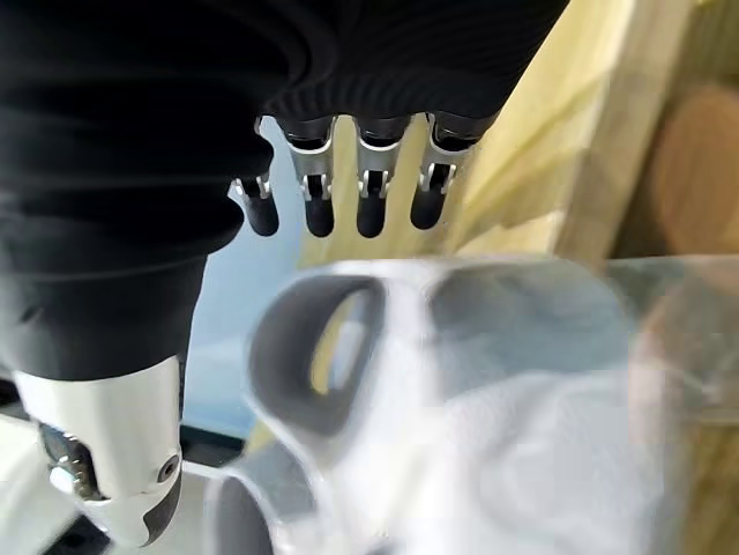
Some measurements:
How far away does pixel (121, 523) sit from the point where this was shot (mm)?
Around 105 mm
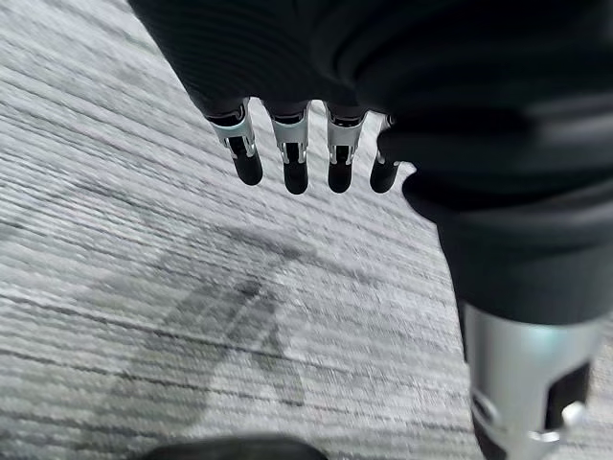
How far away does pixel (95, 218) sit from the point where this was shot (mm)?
Around 216 mm
